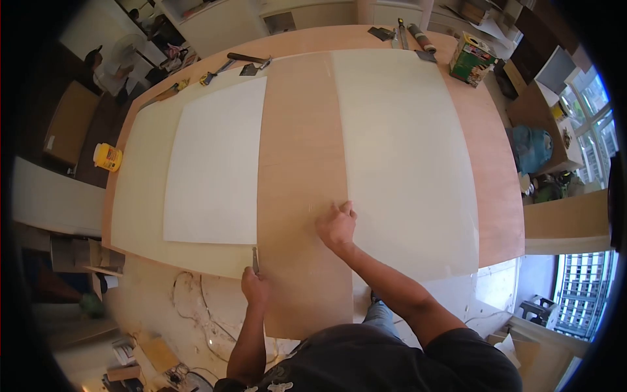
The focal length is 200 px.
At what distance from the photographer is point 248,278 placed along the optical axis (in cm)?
50.7

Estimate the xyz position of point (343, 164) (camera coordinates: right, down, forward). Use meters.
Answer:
(0.077, -0.112, 0.599)

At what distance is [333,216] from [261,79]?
66.7 cm

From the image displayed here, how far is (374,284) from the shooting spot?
38.9 centimetres

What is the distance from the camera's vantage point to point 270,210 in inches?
23.57

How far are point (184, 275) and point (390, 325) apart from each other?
1.581 meters

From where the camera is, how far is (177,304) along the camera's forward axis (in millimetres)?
1349

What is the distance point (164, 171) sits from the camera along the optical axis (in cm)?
68.4

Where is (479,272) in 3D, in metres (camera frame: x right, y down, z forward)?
(1.286, 0.565, 1.135)

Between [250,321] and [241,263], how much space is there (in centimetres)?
18.1

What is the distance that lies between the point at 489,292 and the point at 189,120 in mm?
2440

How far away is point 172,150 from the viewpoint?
0.696 m

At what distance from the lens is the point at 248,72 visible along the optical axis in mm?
749

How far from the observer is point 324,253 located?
548 mm

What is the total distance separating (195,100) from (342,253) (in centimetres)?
95.3

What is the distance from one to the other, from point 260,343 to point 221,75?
111.7 cm

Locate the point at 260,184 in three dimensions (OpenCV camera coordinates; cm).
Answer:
(-18.4, -5.6, 62.1)

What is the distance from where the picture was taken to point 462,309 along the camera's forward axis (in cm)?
112.9
